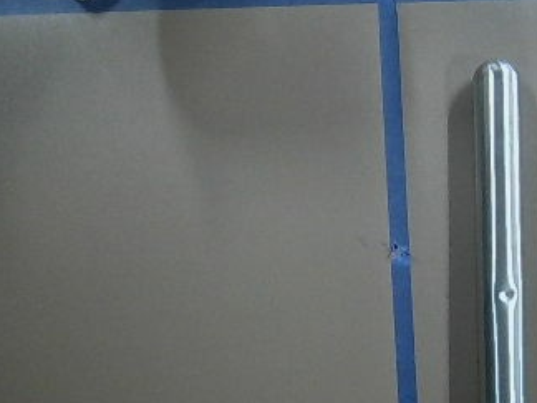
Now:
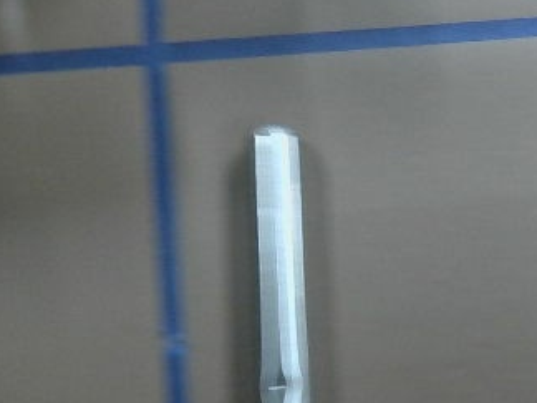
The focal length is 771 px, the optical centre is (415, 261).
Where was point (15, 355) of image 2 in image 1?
[259, 260]
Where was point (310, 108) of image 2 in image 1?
[526, 48]
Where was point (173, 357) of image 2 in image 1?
[400, 268]
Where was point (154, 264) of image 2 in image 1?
[384, 184]
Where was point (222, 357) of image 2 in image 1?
[441, 270]
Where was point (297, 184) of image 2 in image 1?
[515, 116]
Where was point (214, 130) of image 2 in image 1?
[439, 64]
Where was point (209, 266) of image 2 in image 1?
[432, 188]
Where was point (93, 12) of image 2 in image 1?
out of view
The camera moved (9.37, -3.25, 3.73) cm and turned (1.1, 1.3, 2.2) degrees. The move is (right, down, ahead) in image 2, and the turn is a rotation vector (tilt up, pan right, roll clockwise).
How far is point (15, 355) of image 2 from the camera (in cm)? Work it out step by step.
Match in image 1: (259, 260)
Lens distortion: small
With the camera's turn undone = (259, 260) rotated by (-1.1, -1.3, -2.2) degrees = (241, 281)
Disparity in x = 241 - 15 = 226 px
Pixels from centre = 241 - 415 = -174 px
Depth = (focal length · move right - pixels from centre · move ahead) / disparity = (771 · 9.37 - (-174) · 3.73) / 226 = (7224.27 - (-649.02)) / 226 = 7873.29 / 226 = 34.8 cm
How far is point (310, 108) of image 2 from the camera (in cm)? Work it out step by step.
Match in image 1: (526, 48)
Lens distortion: small
With the camera's turn undone = (526, 48) rotated by (-1.1, -1.3, -2.2) degrees = (500, 61)
Disparity in x = 500 - 310 = 190 px
Pixels from centre = 500 - 415 = 85 px
Depth = (focal length · move right - pixels from centre · move ahead) / disparity = (771 · 9.37 - 85 · 3.73) / 190 = (7224.27 - 317.05) / 190 = 6907.22 / 190 = 36.4 cm
